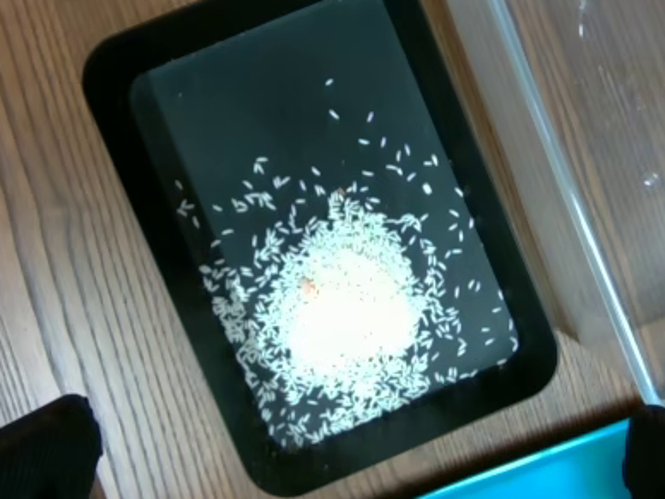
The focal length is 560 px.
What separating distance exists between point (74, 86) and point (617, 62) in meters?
0.34

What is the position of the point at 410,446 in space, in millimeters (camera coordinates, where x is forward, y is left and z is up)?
(337, -47, -119)

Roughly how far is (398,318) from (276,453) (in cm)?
11.2

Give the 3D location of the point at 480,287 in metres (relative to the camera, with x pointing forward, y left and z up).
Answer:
(0.342, -0.092, -0.023)

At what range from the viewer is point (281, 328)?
34.5cm

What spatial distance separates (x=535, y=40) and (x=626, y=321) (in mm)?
187

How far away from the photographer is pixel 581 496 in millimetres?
349

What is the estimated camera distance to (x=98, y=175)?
13.54 inches

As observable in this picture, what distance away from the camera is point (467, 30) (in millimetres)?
327

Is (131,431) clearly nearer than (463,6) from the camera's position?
No

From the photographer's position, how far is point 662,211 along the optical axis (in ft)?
1.12

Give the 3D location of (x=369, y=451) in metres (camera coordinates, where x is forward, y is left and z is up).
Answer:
(0.341, -0.023, -0.123)

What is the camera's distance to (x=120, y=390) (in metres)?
0.35

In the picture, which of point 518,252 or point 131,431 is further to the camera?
point 131,431

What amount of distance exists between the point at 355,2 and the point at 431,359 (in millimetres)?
223

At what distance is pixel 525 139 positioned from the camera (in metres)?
0.32

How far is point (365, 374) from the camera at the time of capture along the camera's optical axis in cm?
34.6

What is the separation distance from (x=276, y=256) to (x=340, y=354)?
7.1 centimetres

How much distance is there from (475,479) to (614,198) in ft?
0.64

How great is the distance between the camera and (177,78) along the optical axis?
1.104 ft
